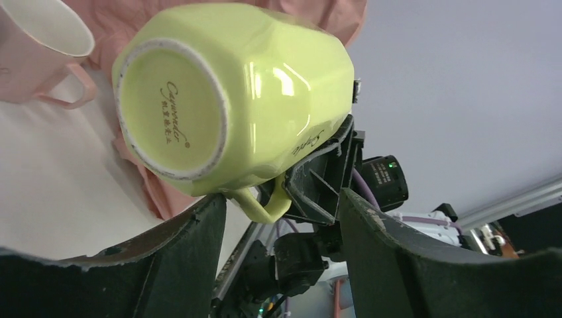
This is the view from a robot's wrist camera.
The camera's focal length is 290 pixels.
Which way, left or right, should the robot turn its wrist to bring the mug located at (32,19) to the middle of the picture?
left
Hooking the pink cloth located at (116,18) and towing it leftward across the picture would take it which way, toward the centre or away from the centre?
away from the centre
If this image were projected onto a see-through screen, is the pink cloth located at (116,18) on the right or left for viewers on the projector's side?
left
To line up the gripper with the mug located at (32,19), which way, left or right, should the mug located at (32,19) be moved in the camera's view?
right
